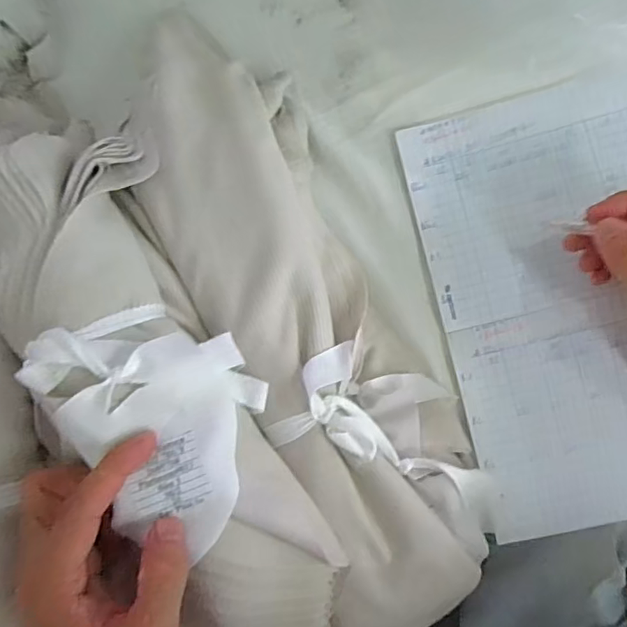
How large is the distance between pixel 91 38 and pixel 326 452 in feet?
1.350

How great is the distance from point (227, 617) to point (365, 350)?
0.584 ft

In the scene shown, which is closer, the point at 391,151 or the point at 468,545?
the point at 468,545

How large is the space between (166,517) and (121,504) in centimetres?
2.3

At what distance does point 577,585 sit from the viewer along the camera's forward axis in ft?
1.249

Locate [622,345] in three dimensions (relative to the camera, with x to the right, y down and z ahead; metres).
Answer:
(0.212, 0.023, 0.358)

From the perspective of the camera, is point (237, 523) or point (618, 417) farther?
point (618, 417)

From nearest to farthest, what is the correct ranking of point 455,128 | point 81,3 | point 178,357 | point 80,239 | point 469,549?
1. point 178,357
2. point 80,239
3. point 469,549
4. point 455,128
5. point 81,3

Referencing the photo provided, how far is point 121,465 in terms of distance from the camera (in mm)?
276

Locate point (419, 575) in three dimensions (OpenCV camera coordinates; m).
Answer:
(0.070, 0.170, 0.341)

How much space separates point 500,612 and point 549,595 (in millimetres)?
39

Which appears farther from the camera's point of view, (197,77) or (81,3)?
(81,3)

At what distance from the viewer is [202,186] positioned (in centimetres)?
35.5

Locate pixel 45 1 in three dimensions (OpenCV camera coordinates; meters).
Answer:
(-0.220, -0.257, 0.477)

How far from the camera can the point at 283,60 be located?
16.93 inches

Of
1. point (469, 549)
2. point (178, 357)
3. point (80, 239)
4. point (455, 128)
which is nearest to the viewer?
point (178, 357)

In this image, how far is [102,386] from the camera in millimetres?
276

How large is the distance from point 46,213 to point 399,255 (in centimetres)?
22.9

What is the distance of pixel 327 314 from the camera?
34.9 cm

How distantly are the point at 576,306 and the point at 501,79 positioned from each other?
17.3 cm

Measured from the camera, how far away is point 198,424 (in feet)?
0.942

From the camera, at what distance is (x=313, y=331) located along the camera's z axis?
341 mm

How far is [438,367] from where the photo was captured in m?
0.385
